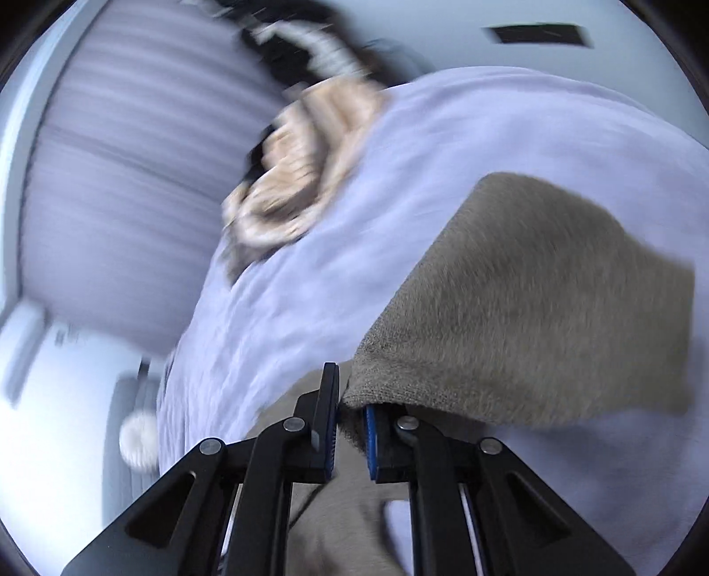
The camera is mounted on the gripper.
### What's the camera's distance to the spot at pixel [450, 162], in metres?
It's 0.225 m away.

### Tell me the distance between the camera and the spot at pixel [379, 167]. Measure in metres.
Depth: 0.317 m.

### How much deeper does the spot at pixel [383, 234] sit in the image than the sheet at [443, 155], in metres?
Around 0.055 m deeper.

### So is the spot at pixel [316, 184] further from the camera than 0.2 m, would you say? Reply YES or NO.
YES.

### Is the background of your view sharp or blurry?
Somewhat blurry

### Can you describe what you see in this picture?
A black gripper is holding a grey-brown piece of cloth above a pale purple sheet, with a bunched beige cloth and some dark items further back.

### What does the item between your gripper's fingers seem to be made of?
It seems to be made of soft fabric.

